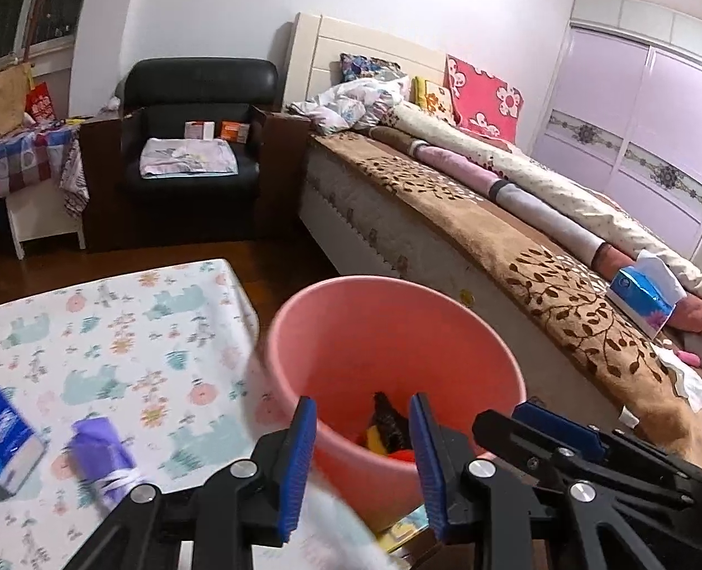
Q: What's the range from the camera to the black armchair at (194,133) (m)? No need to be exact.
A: About 1.32 meters.
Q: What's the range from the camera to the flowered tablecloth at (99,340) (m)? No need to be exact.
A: About 0.25 meters.
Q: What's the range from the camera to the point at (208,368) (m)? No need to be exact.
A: About 0.26 meters.
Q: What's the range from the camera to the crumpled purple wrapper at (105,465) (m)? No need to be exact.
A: About 0.14 meters.
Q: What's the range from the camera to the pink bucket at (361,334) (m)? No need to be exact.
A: About 0.38 meters.
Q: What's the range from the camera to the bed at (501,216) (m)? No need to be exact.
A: About 0.75 meters.
